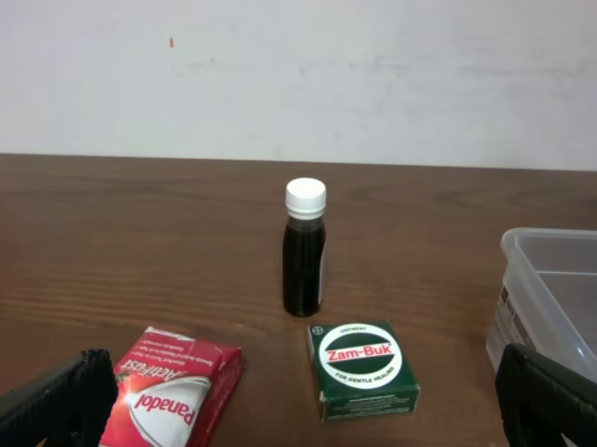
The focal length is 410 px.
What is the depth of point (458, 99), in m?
0.555
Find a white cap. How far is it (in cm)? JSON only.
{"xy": [306, 198], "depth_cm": 28.7}
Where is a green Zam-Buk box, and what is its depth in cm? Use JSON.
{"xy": [365, 370], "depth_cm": 26.6}
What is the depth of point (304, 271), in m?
0.318
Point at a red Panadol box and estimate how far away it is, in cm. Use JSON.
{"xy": [172, 391], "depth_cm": 23.8}
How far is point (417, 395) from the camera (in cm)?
26.1
